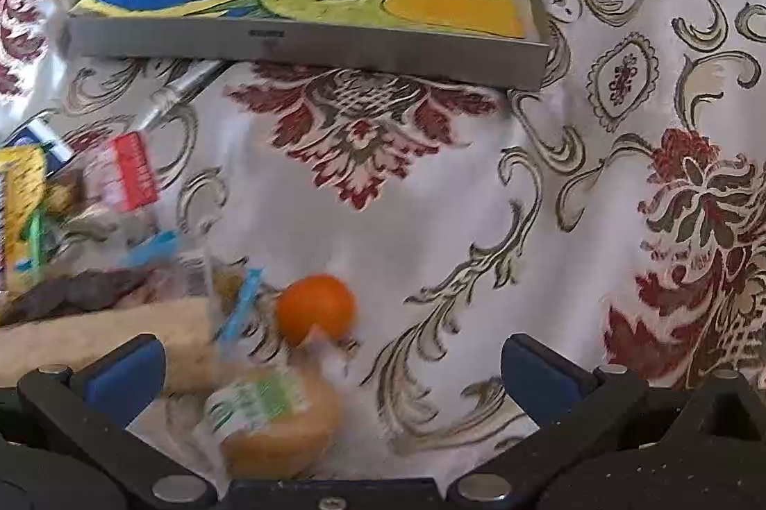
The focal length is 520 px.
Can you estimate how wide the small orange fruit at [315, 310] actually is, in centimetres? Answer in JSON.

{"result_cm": 3.9}

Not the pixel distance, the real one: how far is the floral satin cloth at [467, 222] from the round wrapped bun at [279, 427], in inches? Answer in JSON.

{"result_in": 5.8}

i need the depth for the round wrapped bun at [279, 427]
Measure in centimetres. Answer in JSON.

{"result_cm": 17.3}

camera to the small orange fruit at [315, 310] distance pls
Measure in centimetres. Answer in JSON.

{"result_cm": 23.2}

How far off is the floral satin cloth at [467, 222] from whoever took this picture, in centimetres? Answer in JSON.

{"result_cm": 26.8}

